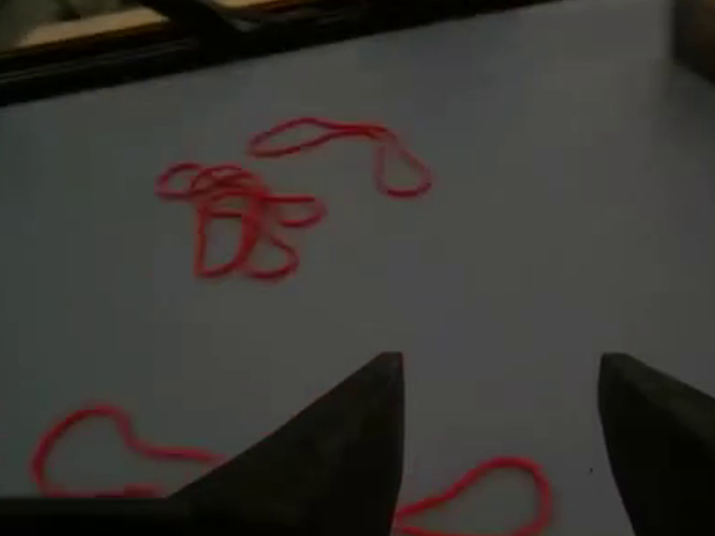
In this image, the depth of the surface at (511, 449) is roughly 0.203 meters.
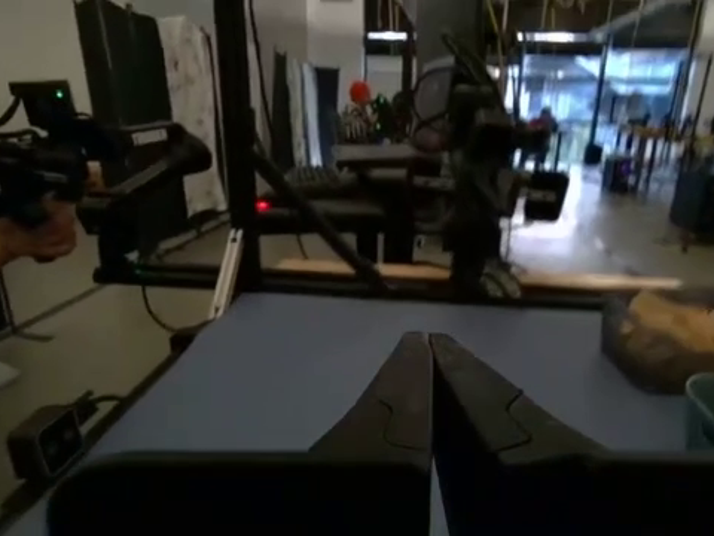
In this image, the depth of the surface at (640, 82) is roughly 4.611 meters.
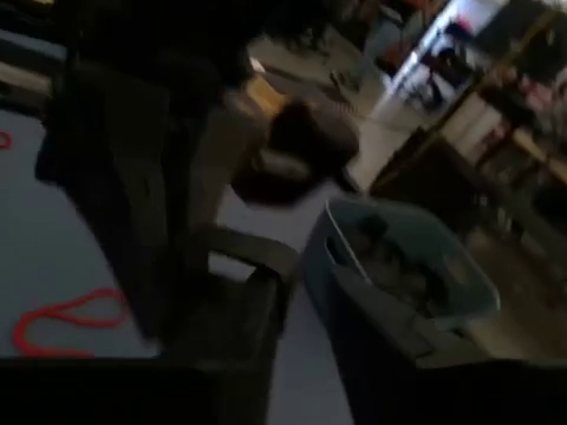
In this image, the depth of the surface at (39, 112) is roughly 0.127 meters.
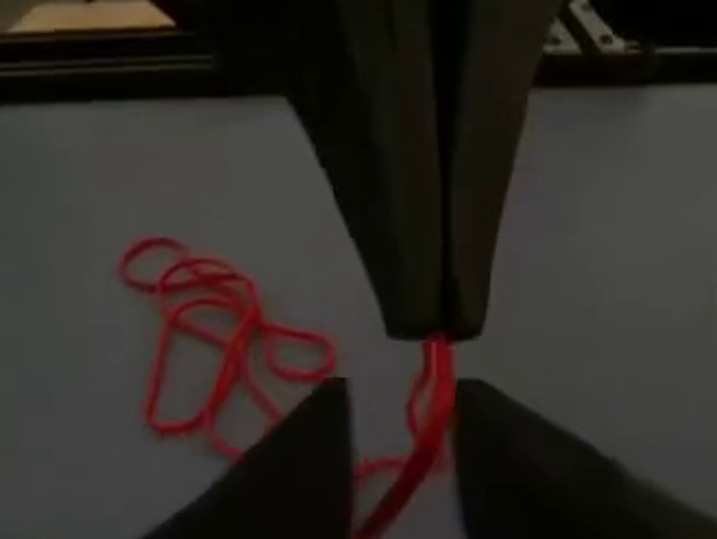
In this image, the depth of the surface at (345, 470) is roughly 0.084 meters.
